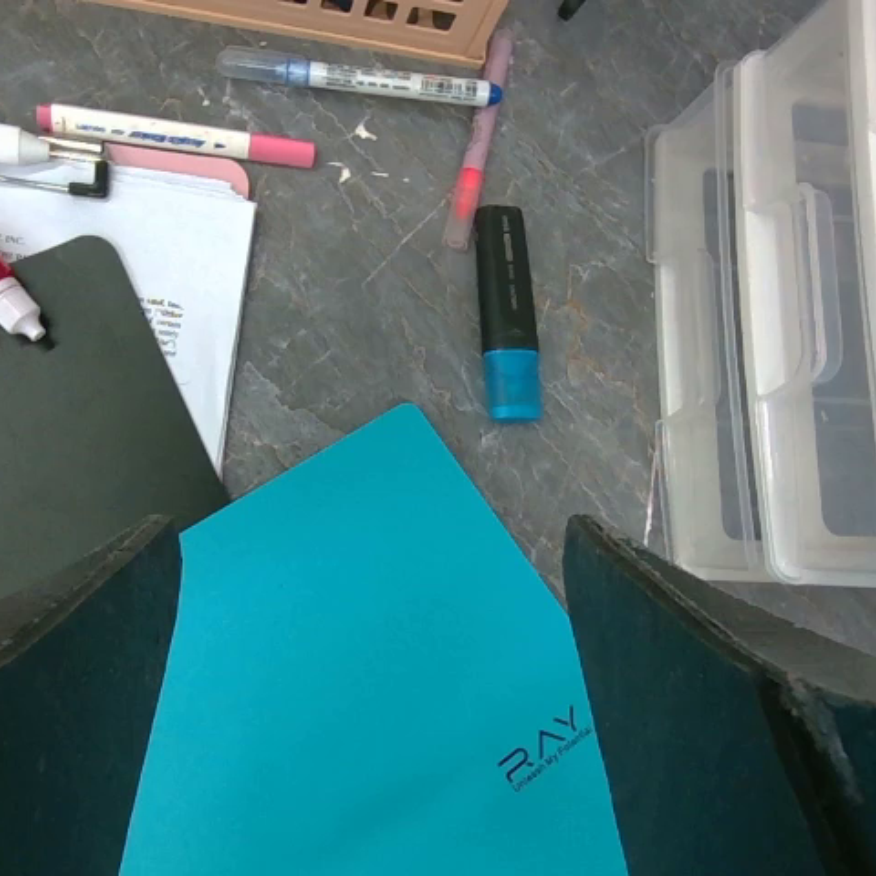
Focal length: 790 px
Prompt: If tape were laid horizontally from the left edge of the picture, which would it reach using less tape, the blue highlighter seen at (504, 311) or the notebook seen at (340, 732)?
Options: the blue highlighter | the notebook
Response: the notebook

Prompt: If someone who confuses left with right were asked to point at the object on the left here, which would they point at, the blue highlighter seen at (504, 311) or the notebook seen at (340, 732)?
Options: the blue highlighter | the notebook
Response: the blue highlighter

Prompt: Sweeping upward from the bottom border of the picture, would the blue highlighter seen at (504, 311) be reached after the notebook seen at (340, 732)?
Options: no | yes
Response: yes

